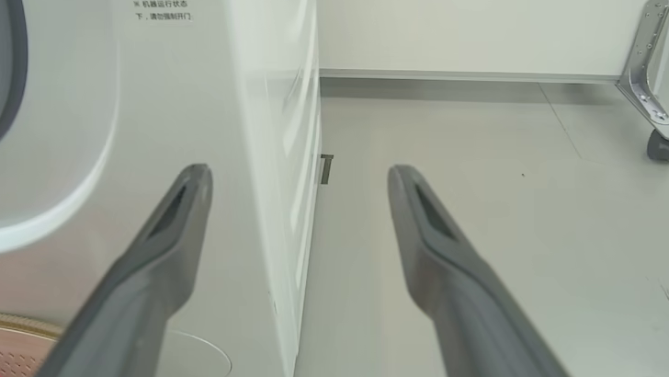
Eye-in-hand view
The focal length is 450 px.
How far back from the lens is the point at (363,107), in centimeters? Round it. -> approx. 81 cm
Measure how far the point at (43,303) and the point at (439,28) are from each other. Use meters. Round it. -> approx. 0.63 m
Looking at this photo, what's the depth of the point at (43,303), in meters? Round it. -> approx. 0.33 m
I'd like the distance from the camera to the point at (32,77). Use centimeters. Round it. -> approx. 22 cm
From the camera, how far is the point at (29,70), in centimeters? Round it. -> approx. 22 cm
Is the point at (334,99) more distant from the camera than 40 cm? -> yep
